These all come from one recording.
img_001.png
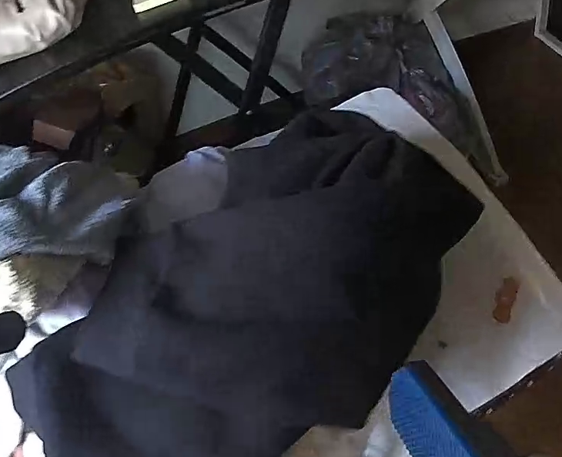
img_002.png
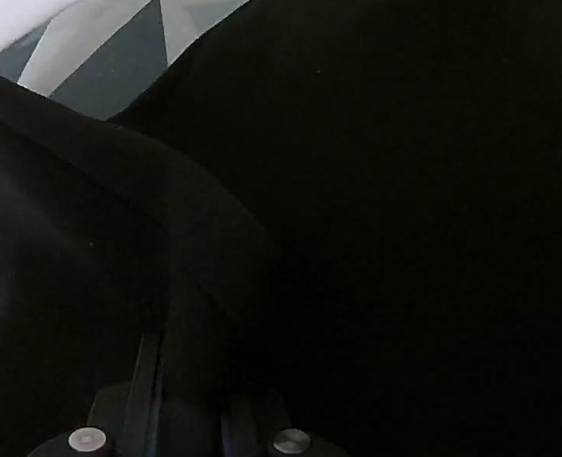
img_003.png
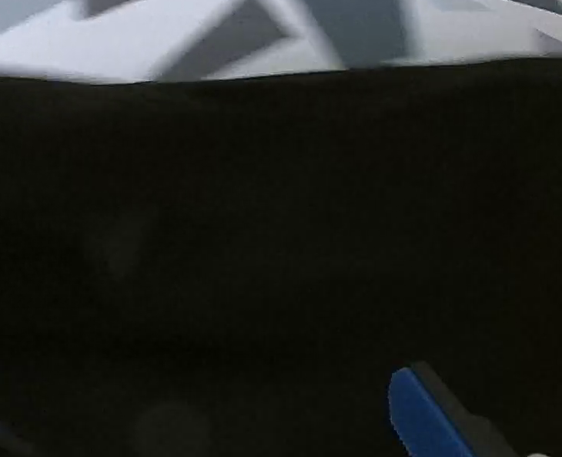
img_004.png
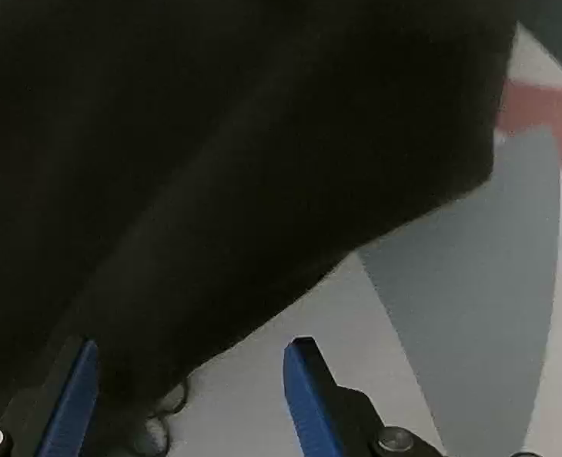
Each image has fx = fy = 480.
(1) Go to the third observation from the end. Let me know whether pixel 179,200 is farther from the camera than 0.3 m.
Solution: no
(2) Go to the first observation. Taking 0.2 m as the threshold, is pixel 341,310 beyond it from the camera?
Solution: yes
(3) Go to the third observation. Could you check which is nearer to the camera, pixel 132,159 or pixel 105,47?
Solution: pixel 132,159
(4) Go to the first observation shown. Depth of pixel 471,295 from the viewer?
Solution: about 0.512 m
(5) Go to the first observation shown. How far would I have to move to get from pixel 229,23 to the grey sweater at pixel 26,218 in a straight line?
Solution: about 0.915 m
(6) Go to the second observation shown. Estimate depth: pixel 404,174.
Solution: about 0.138 m
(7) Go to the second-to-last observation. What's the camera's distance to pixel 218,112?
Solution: about 0.219 m
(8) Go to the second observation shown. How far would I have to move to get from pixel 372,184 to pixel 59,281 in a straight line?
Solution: about 0.106 m
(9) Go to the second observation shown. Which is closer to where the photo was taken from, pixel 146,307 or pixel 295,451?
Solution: pixel 295,451
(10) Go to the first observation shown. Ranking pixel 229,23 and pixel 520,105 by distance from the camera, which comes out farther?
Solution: pixel 520,105
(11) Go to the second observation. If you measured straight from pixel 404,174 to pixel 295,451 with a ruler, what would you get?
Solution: about 0.087 m
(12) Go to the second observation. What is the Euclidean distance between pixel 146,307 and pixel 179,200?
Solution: about 0.034 m
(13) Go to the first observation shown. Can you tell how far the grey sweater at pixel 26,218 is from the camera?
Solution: about 0.382 m
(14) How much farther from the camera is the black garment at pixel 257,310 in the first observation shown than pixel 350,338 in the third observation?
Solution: 0.153 m
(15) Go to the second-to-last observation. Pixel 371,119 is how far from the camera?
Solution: about 0.228 m
